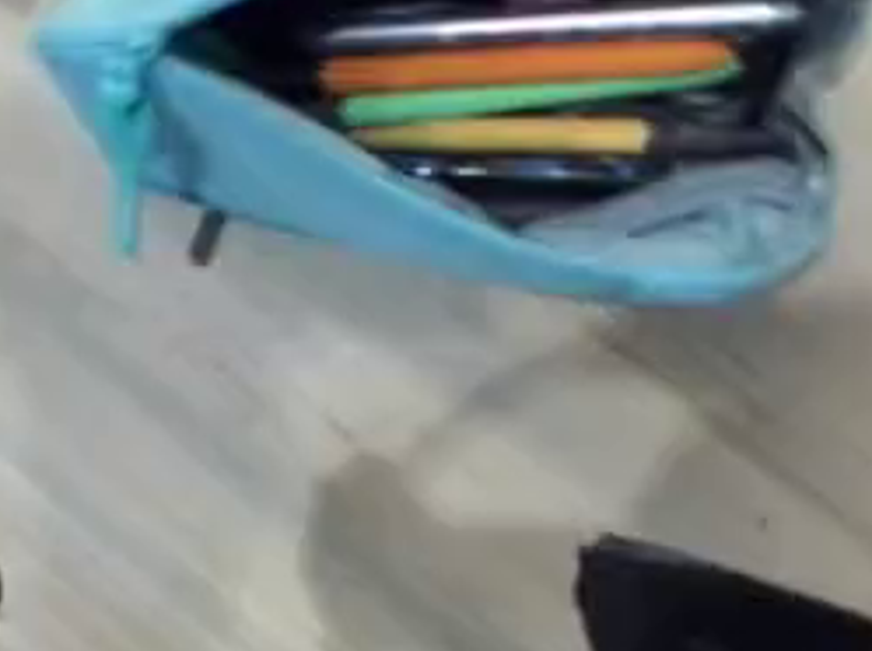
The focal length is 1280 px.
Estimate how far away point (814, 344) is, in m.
0.390
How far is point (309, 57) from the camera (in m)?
0.375
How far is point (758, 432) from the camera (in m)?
0.398
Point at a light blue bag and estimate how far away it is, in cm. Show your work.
Pixel: (204, 138)
Opposite edges: (64, 89), (821, 89)
Size in the image = 821 − 64 = 757 px
True size ≈ 21.0 cm
Distance from the camera = focal length × true size / size in the image = 1280 × 21.0 / 757 = 35.5 cm
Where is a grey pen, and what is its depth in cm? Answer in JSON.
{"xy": [663, 15], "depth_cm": 35.0}
